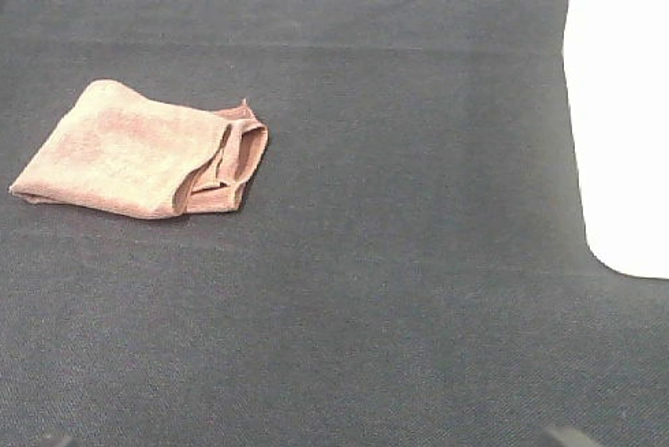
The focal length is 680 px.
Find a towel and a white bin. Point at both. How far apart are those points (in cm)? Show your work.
Towel: at (127, 153), depth ≈ 57.2 cm
White bin: at (651, 64), depth ≈ 36.6 cm
Offset across the image ≈ 33.1 cm
Depth offset = 57.2 − 36.6 = 20.6 cm
Distance = √(offset across the image² + depth offset²) = √(33.1² + 20.6²) = 39.0 cm
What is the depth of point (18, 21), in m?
0.76
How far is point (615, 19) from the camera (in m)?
0.40
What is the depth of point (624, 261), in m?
0.46
